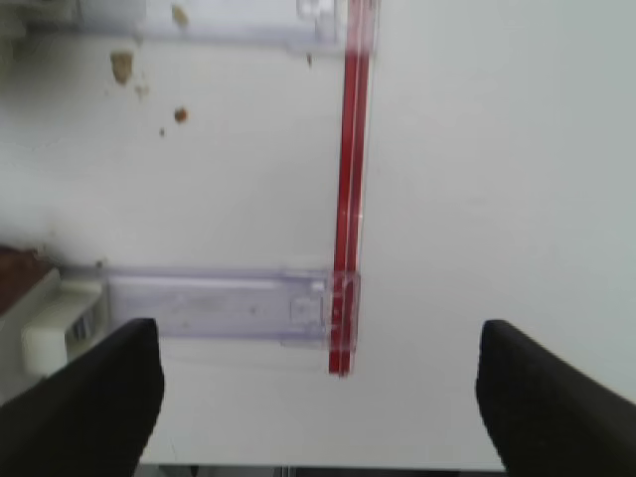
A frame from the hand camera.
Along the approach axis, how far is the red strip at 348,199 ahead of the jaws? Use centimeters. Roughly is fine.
Approx. 11 centimeters.

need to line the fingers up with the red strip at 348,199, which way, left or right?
Right.

